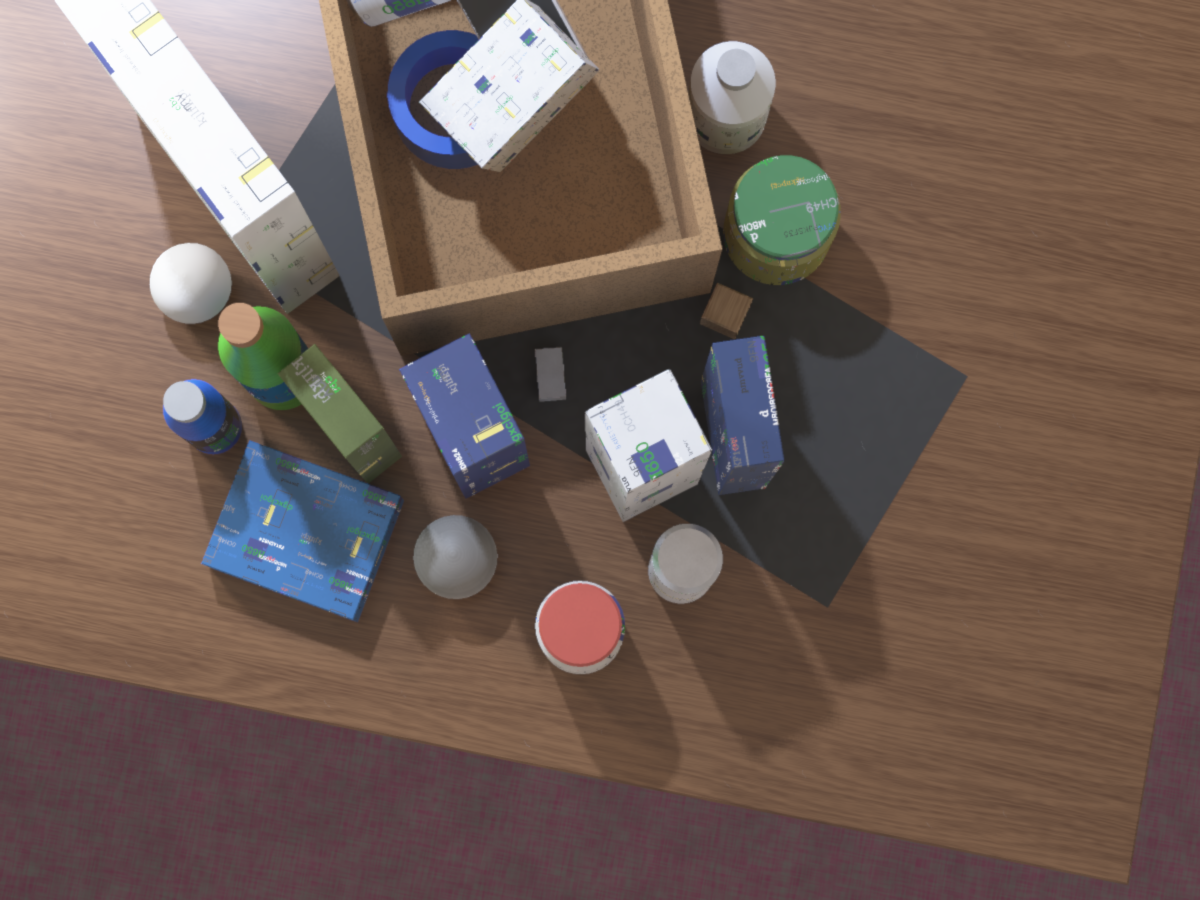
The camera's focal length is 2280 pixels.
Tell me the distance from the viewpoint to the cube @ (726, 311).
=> 1.85 meters.
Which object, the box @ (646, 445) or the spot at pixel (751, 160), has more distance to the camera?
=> The spot at pixel (751, 160).
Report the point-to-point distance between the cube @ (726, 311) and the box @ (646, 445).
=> 0.24 meters.
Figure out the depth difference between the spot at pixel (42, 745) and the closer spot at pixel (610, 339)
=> 0.81 meters.
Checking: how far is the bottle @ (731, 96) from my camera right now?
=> 1.79 meters.
